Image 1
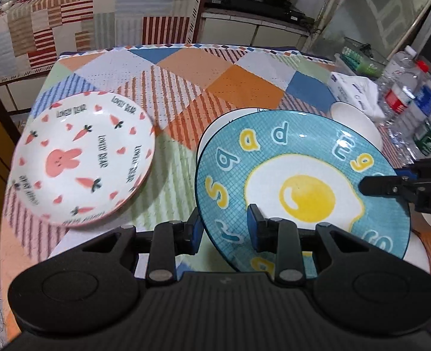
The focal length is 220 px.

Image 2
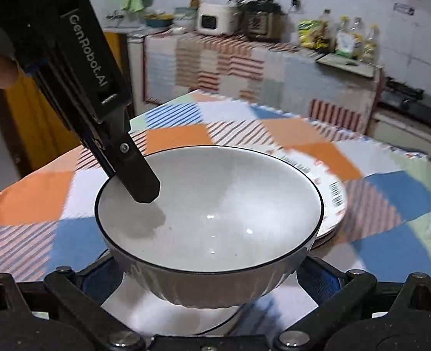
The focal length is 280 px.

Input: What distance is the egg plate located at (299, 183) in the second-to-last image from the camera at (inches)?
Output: 7.5 inches.
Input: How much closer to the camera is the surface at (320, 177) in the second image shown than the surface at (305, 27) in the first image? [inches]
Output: 29.4 inches.
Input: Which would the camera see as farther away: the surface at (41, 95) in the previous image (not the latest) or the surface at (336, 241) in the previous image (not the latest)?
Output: The surface at (41, 95) in the previous image (not the latest).
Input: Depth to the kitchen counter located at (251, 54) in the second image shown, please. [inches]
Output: 53.8 inches.
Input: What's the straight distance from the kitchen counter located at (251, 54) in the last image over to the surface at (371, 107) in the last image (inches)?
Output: 25.5 inches.
